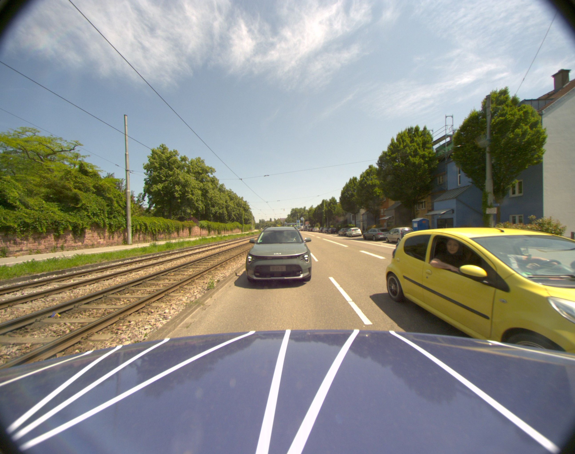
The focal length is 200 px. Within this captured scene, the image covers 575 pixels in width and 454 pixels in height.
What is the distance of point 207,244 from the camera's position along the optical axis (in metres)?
20.3

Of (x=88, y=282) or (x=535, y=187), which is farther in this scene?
(x=535, y=187)

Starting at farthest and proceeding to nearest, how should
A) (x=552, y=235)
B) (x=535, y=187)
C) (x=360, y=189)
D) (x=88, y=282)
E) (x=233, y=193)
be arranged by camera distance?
(x=233, y=193)
(x=360, y=189)
(x=535, y=187)
(x=552, y=235)
(x=88, y=282)

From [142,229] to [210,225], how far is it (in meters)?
19.2

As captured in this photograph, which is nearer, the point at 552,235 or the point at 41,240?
the point at 41,240

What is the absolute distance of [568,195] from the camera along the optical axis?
46.7ft

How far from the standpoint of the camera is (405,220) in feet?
98.1

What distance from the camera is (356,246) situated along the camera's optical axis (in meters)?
15.9

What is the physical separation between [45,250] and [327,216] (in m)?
60.2

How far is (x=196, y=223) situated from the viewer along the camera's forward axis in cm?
3341

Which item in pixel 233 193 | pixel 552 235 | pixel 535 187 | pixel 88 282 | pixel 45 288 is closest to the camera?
pixel 45 288

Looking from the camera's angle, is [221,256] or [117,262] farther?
[221,256]

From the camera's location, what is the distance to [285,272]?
16.3 feet

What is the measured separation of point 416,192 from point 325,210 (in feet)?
142

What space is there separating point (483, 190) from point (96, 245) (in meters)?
30.4

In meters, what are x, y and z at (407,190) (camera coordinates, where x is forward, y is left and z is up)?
(23.57, -13.91, 4.55)

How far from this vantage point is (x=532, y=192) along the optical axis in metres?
14.9

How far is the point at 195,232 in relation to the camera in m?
33.3

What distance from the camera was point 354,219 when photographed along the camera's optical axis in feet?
183

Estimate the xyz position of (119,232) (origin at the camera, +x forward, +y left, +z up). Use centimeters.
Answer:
(1754, 1464, -25)

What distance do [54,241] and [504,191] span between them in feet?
100

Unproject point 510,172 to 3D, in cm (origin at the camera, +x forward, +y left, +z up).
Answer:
(1631, -1795, 459)

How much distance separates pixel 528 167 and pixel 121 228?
30.9 metres
